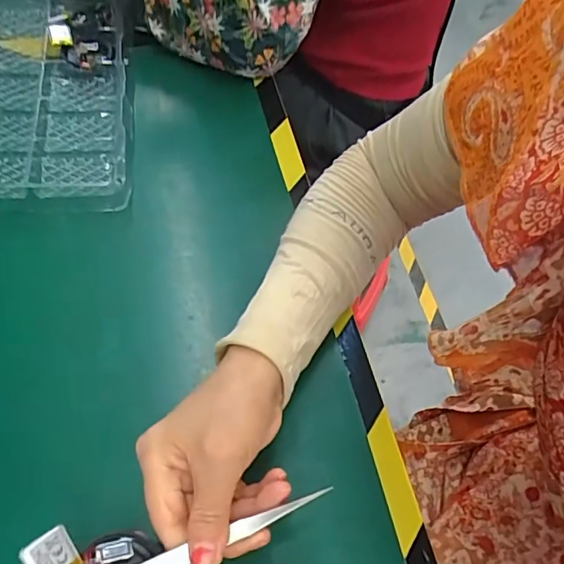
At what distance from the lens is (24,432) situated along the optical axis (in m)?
0.33

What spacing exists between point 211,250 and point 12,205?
16.4 cm

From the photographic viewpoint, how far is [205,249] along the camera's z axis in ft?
1.37

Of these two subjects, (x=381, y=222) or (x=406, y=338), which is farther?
(x=406, y=338)

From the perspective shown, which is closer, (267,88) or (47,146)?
(47,146)

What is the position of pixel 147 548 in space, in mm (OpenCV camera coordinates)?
(-70, 139, 247)

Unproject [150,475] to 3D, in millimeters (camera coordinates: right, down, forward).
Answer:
(-67, 99, 247)

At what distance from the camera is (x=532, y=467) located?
0.39m

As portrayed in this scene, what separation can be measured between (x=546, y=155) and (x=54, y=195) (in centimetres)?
34.7

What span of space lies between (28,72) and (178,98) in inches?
5.66

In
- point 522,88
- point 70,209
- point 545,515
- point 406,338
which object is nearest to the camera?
point 522,88

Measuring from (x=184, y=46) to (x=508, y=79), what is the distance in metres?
0.36

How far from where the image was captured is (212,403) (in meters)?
0.26

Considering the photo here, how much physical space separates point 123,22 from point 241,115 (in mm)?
158

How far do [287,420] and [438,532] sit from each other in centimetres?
20.6

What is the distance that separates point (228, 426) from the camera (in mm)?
248

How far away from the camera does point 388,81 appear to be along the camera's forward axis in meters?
0.70

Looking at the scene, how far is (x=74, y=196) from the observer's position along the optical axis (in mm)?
418

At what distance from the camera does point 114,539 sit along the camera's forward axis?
0.24m

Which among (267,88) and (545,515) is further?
(267,88)

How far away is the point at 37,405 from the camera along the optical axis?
1.115ft

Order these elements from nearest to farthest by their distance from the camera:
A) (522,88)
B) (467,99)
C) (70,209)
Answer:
(522,88) < (467,99) < (70,209)

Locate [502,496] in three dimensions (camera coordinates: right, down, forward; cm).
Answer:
(17.3, 17.0, 39.7)
